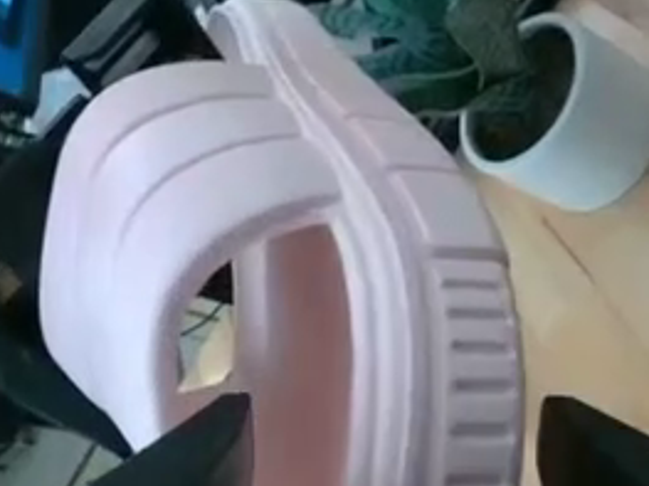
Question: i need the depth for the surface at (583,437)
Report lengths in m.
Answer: 0.088 meters

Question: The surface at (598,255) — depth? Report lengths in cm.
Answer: 46.8 centimeters

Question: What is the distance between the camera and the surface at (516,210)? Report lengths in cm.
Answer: 53.7 centimeters

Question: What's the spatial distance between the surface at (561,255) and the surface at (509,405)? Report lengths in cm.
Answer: 41.3 centimeters

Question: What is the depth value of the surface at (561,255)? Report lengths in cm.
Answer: 49.2 centimeters

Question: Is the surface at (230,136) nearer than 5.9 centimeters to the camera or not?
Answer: No

